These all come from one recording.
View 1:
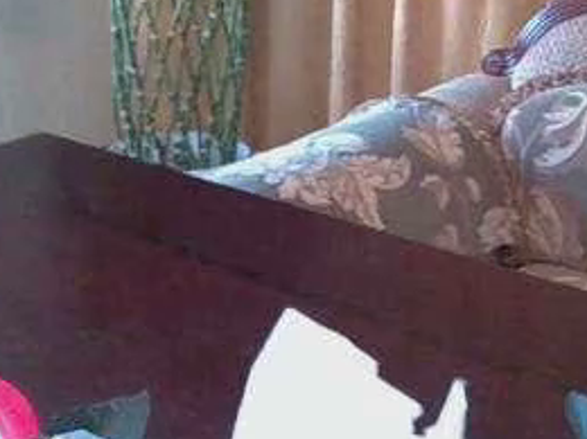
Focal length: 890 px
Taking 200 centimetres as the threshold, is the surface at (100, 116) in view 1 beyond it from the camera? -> yes
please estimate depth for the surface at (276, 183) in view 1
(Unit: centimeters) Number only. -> 113.0
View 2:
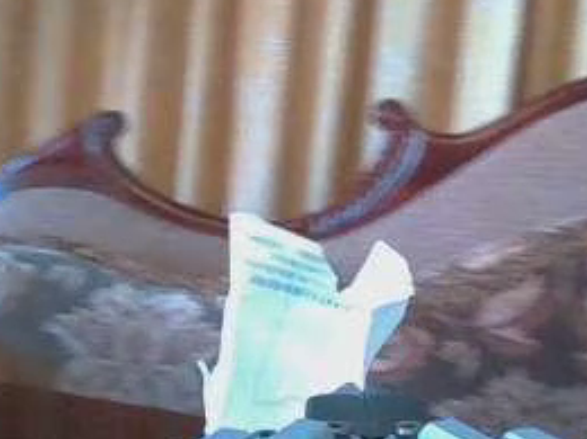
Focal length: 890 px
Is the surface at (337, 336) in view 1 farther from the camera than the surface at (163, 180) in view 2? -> no
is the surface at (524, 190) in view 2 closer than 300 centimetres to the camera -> yes
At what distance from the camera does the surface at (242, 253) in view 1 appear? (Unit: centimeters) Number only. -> 42.1
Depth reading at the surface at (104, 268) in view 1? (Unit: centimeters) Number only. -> 40.7
